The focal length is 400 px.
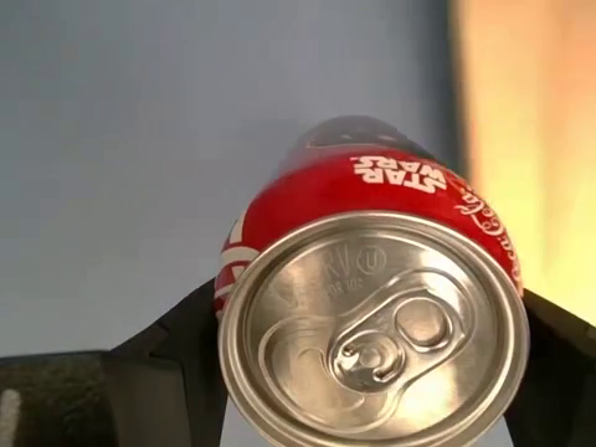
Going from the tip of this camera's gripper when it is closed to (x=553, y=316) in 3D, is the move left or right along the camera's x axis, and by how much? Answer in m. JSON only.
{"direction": "right", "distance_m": 0.034}

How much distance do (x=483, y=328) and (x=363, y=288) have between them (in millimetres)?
22

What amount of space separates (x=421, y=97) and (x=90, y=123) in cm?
19.3

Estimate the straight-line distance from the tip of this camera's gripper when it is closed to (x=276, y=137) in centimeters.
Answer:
15.5

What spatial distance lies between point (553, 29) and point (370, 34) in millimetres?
97

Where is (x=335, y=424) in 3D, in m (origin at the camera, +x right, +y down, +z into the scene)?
(0.007, 0.037, 0.073)

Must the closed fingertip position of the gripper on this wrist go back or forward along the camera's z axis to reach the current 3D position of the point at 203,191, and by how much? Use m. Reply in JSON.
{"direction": "forward", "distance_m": 0.138}

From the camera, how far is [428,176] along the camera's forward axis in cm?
7.3

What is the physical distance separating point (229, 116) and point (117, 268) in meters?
0.12

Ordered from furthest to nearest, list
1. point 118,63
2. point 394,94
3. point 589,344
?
point 394,94, point 118,63, point 589,344

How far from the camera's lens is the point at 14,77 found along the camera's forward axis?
0.702 ft

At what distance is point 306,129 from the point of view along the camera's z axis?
244mm

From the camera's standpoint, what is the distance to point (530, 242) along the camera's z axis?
0.809 feet

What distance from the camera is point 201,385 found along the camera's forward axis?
2.84 inches

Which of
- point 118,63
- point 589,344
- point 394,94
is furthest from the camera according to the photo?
point 394,94

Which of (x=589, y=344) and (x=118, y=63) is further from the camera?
(x=118, y=63)

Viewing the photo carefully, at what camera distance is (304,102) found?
23.9 cm

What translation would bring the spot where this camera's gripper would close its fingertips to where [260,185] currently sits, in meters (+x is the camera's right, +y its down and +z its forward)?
(-0.040, -0.042, 0.142)

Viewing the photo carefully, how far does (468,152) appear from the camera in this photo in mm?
226

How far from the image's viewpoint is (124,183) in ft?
0.78

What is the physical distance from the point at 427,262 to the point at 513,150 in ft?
0.64

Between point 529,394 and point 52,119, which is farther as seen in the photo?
point 52,119

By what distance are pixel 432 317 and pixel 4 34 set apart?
9.63 inches

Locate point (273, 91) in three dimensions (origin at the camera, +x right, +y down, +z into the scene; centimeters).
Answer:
(-1.4, -7.6, 23.5)

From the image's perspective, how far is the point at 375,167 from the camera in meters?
0.07

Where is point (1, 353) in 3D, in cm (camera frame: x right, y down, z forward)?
(-18.2, 8.0, 25.7)
